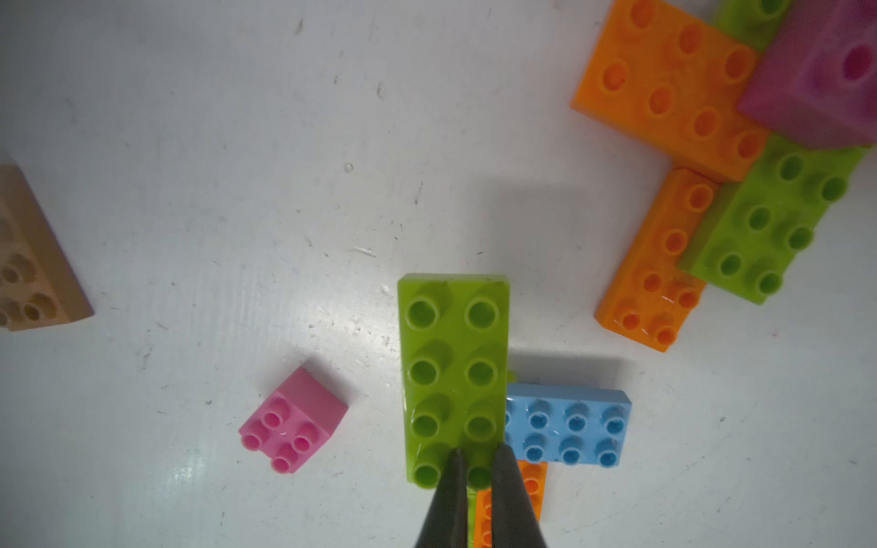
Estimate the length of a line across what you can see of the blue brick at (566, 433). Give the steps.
Real size ≈ 3.2 cm
Edge pixels: (565, 463), (570, 387)
Size in pixels = √((570 − 565)² + (463 − 387)²) = 76 px
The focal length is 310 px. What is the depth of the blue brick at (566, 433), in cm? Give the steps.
Distance = focal length × real size ÷ size in pixels = 310 × 3.2 ÷ 76 = 13.1 cm
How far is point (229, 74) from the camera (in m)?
0.113
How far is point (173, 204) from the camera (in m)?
0.126
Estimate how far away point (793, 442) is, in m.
0.153
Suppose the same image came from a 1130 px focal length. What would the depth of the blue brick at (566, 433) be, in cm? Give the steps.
Distance = focal length × real size ÷ size in pixels = 1130 × 3.2 ÷ 76 = 47.6 cm
